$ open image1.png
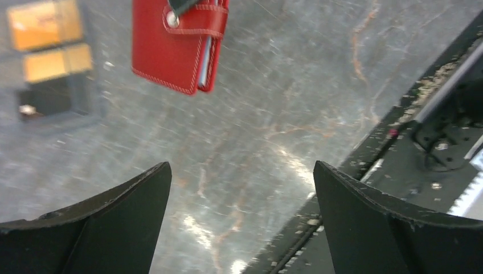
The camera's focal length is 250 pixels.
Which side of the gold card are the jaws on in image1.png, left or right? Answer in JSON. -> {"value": "right"}
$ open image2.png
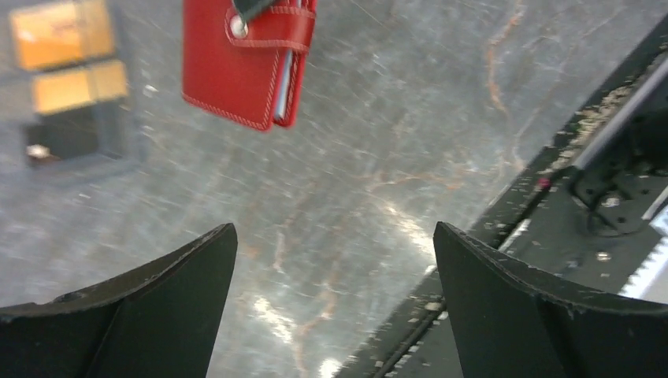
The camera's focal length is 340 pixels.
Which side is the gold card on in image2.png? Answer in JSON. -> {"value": "left"}
